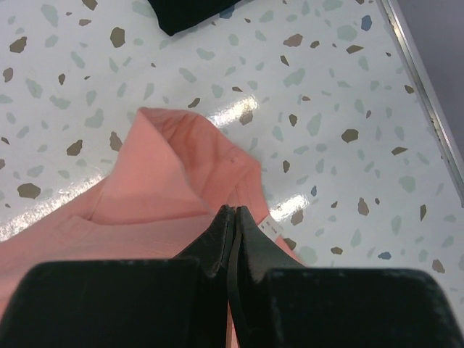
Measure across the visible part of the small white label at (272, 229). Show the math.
Actual span ≈ 2.5 cm
Edge pixels: (263, 220), (279, 236)
Span in the image = √((279 − 263)² + (236 − 220)²) = 23 px
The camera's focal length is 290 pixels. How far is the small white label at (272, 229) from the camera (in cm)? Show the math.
Distance from the camera = focal length × actual span ÷ span in the image = 290 × 2.5 ÷ 23 = 31.5 cm
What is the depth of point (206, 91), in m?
0.287
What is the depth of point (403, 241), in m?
0.322
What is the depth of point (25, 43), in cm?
26.7
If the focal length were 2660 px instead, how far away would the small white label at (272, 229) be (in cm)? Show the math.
Distance from the camera = focal length × actual span ÷ span in the image = 2660 × 2.5 ÷ 23 = 289.1 cm
